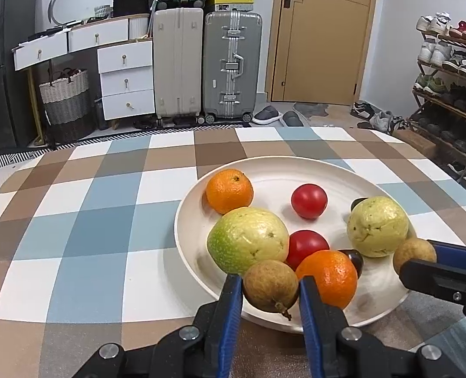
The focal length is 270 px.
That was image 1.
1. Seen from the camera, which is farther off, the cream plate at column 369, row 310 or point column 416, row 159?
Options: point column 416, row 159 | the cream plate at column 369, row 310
point column 416, row 159
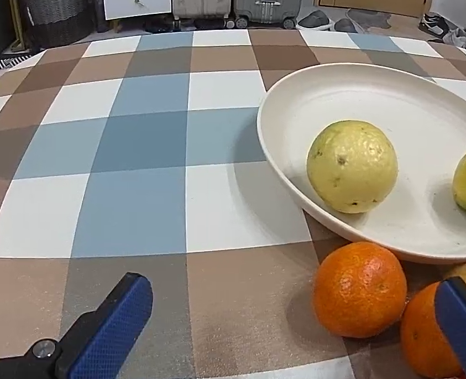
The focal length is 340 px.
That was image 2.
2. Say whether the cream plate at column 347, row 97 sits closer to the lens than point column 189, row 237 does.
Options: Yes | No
No
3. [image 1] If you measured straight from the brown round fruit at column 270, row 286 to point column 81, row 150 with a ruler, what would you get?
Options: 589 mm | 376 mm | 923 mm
376 mm
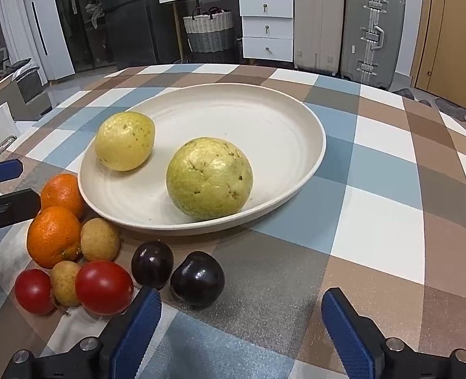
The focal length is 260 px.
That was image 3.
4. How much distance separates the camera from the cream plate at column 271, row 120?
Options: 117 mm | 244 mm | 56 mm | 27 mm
244 mm
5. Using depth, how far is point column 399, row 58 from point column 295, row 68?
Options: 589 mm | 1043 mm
1043 mm
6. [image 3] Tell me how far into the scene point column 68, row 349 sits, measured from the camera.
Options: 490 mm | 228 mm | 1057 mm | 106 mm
106 mm
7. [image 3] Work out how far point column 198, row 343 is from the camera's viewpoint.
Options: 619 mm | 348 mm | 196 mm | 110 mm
110 mm
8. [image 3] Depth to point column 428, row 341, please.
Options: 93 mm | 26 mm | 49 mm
93 mm
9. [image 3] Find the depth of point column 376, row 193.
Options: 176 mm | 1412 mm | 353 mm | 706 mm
176 mm
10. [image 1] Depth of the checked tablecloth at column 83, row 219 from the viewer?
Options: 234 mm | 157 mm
234 mm
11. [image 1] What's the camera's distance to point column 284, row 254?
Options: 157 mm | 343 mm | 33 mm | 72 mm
157 mm
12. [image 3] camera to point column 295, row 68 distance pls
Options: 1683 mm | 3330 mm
1683 mm
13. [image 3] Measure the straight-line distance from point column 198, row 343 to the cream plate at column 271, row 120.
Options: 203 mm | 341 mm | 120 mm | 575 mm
203 mm
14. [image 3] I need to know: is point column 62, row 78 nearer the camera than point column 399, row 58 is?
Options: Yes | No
No
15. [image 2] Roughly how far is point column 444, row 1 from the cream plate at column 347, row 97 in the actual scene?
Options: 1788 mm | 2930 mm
2930 mm
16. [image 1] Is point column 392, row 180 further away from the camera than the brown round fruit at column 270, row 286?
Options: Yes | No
Yes
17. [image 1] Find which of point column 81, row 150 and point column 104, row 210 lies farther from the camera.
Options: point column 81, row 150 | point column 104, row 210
point column 81, row 150
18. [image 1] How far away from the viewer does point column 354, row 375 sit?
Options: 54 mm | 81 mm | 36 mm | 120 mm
54 mm
